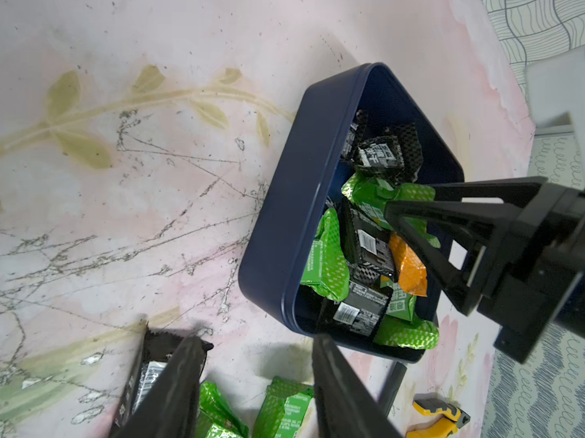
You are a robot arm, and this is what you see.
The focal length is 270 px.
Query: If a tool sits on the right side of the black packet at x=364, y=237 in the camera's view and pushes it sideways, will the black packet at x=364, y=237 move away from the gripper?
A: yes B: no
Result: B
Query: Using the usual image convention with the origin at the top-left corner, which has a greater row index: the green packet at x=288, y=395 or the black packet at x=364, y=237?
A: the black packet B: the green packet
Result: B
